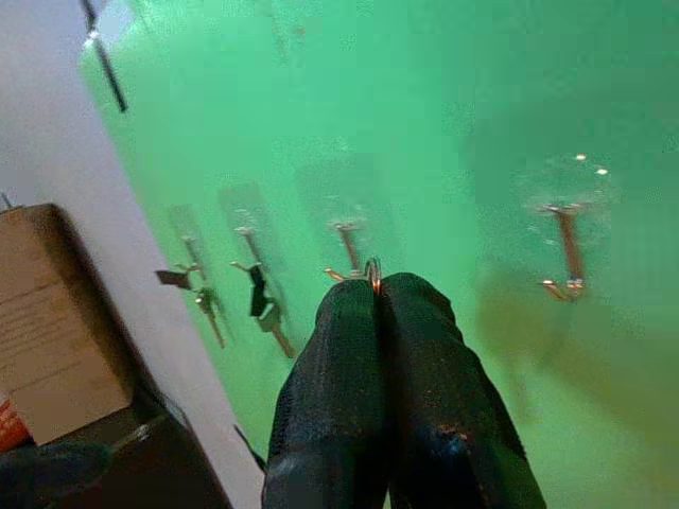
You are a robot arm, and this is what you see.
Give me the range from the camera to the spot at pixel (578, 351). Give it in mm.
Around 123 millimetres.
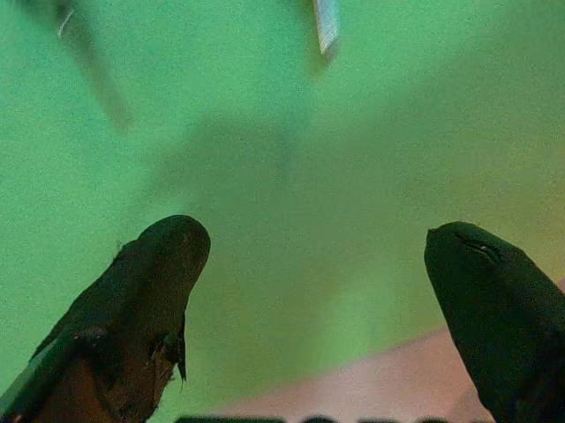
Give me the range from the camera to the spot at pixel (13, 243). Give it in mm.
Around 141 millimetres.
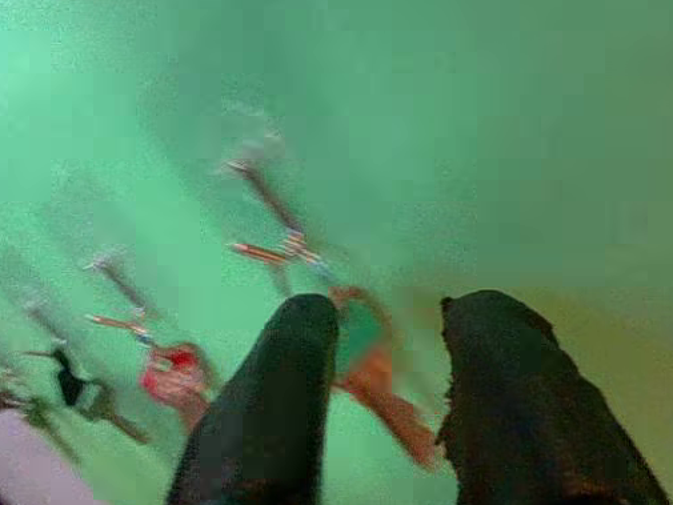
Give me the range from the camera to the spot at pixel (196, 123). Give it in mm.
Around 129 millimetres.
